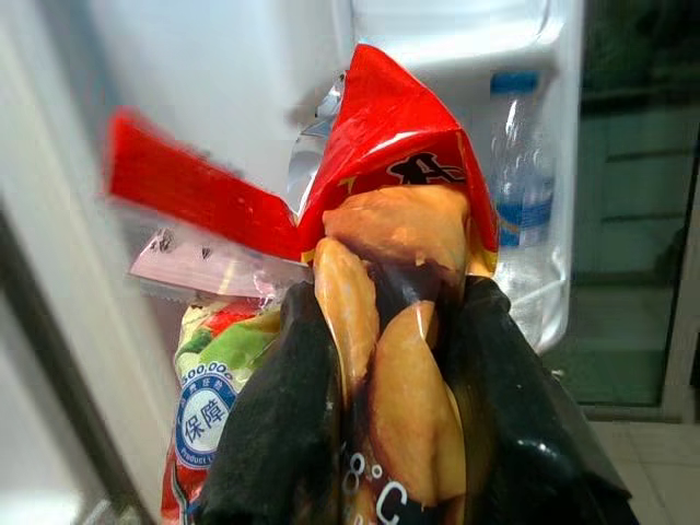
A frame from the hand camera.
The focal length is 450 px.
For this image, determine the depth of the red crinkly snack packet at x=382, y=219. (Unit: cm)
Estimated at 8.0 cm.
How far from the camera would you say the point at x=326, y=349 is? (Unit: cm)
It's about 6.6 cm away.
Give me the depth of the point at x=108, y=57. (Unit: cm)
About 20.1 cm.
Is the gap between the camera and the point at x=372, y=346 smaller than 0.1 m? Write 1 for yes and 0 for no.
1
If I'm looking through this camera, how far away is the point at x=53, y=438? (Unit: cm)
I'd estimate 25.1 cm.
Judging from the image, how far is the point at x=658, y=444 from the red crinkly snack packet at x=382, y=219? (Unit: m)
Roughly 1.118 m.
